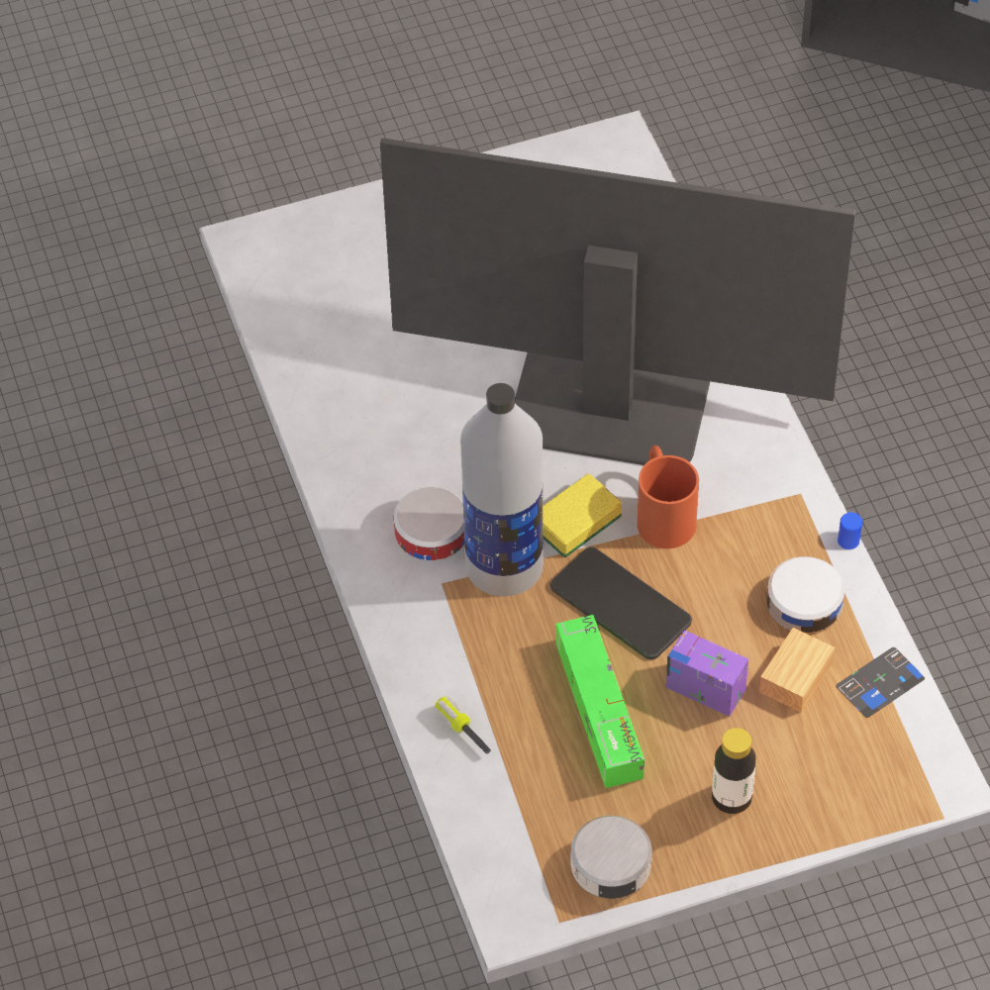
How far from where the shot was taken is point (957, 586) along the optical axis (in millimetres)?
4485

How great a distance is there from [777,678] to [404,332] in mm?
618

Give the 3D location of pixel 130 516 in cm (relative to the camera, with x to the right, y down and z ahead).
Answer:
(-54.3, 3.2, 458.4)

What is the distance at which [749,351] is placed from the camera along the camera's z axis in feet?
11.435

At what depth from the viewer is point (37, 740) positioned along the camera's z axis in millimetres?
4354

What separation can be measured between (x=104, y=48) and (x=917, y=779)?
2405 millimetres

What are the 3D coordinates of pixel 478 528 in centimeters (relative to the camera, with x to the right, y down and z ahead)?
(-1.8, 3.6, 336.9)

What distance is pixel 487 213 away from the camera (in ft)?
11.132

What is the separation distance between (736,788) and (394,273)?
2.373 ft

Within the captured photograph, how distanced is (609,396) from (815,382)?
240 mm

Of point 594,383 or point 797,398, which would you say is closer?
point 594,383

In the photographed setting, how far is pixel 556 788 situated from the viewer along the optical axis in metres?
3.309

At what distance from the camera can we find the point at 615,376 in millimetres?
3531

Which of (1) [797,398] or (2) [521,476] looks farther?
(1) [797,398]

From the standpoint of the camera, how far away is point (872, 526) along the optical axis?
14.932 feet

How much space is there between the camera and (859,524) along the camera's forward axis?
346.1 cm
